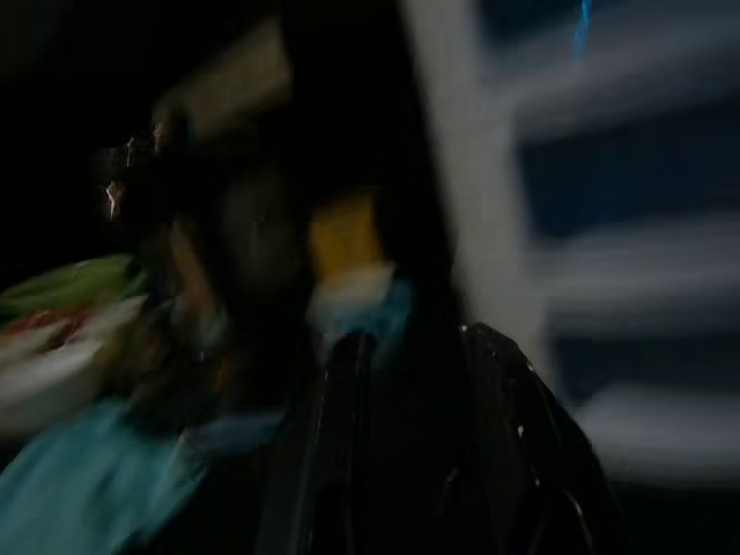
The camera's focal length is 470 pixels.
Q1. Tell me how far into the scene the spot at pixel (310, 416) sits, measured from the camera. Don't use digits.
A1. three inches

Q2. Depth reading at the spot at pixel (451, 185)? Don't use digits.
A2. eleven inches

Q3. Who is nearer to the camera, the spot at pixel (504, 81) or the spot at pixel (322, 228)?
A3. the spot at pixel (504, 81)

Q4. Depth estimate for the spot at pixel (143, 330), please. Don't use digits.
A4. twenty-five inches

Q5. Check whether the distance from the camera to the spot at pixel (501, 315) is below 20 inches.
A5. yep

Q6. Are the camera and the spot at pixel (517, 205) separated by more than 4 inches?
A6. yep

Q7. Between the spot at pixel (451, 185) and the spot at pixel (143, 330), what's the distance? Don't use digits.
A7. twenty inches

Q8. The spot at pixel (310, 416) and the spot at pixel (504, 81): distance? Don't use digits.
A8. nine inches

